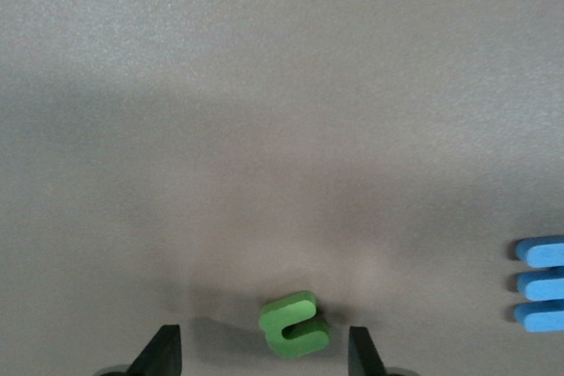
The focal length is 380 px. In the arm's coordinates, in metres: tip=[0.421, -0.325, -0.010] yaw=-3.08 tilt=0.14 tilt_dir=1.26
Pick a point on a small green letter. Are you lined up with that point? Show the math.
Small green letter: at (294, 323)
Where the gripper would land: (263, 355)
Offset right in the picture ≈ 0.014 m
Offset up in the picture ≈ 0.016 m
Picture right, in the arm's axes = (cos(yaw), sin(yaw)) = (cos(-3.08), sin(-3.08)) = (-0.998, -0.062)
Picture up, in the arm's axes = (-sin(yaw), cos(yaw)) = (0.062, -0.998)
Move = offset right × picture right + offset up × picture up = 0.014 × (-0.998, -0.062) + 0.016 × (0.062, -0.998) = (-0.013, -0.017) m
Target = tip + move = (0.421, -0.325) + (-0.013, -0.017) = (0.408, -0.342) m
Distance to move = √((-0.013)² + (-0.017)²) = 0.021 m
Lined up (within 0.02 m)? 0.021 ≥ 0.02, so no
